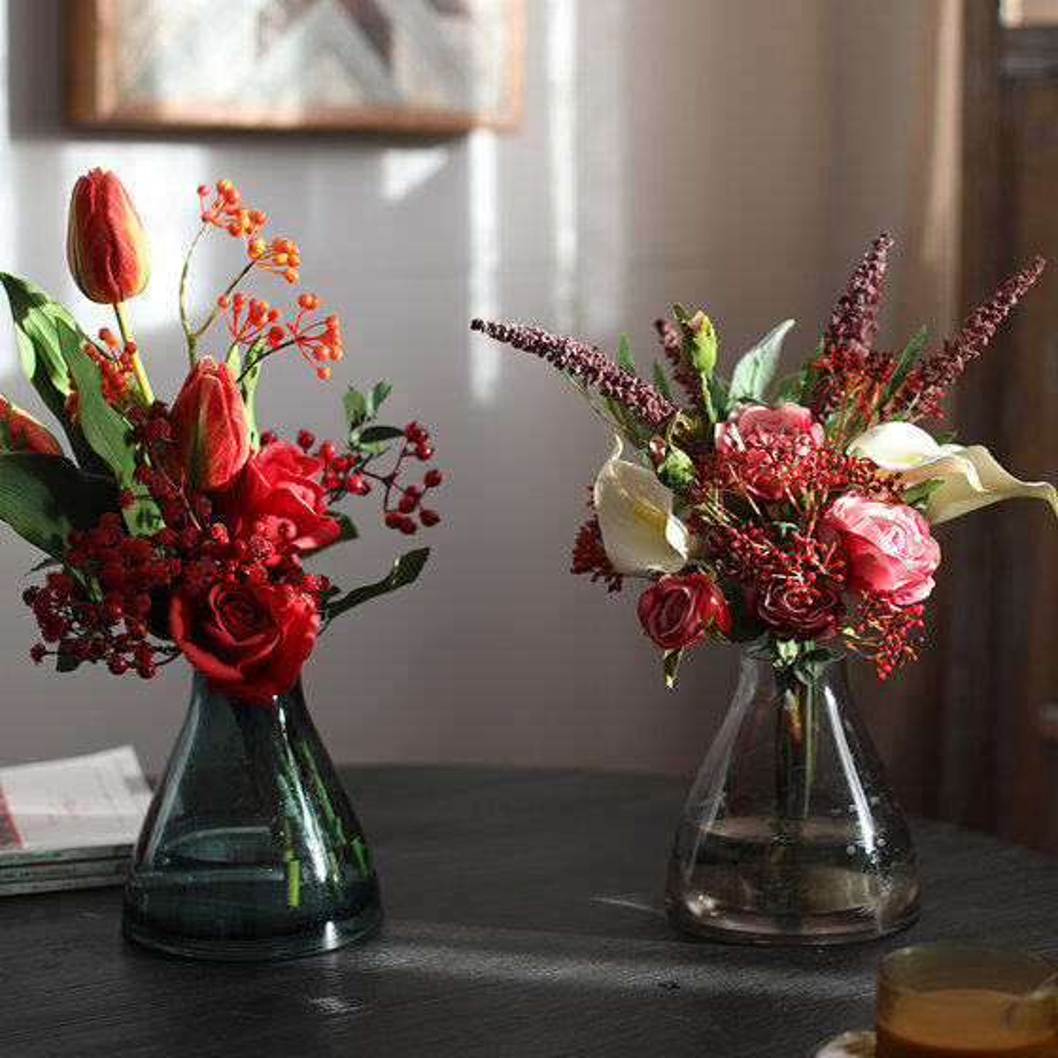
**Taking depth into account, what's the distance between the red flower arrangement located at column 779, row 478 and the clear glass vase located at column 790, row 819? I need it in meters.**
In the real scene, the red flower arrangement located at column 779, row 478 and the clear glass vase located at column 790, row 819 are separated by 0.21 m, point to point.

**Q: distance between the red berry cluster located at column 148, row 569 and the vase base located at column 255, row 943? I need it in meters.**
The segment joining the red berry cluster located at column 148, row 569 and the vase base located at column 255, row 943 has a length of 0.23 m.

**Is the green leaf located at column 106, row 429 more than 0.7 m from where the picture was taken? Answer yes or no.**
yes

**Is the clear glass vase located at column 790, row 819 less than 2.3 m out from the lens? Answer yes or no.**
yes

